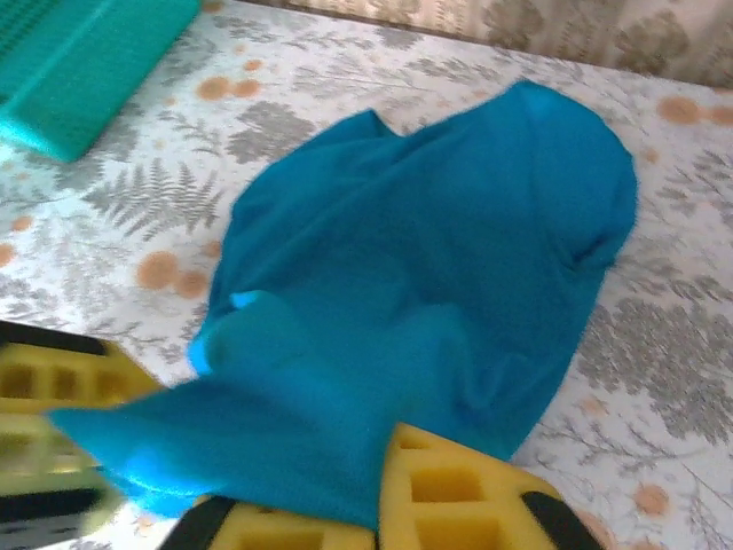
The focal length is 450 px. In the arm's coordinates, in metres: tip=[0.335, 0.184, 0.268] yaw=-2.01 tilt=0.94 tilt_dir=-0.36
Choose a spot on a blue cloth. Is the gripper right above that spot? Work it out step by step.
Blue cloth: pixel (410, 280)
Where the gripper would land: (411, 494)
Error right in the picture: about 0.010 m
Error up in the picture: about 0.151 m
Picture right, in the arm's axes = (cos(yaw), sin(yaw)) = (cos(-2.01), sin(-2.01)) = (-0.425, -0.905)
Picture up, in the arm's axes = (-sin(yaw), cos(yaw)) = (0.905, -0.425)
Move = error right * picture right + error up * picture up = 0.010 * (-0.425, -0.905) + 0.151 * (0.905, -0.425) = (0.132, -0.073) m
New position = tip + move = (0.335, 0.184) + (0.132, -0.073) = (0.467, 0.111) m
Distance to move = sqrt(0.132^2 + (-0.073)^2) = 0.151 m
Lined up (within 0.02 m)? 0.151 >= 0.02, so no
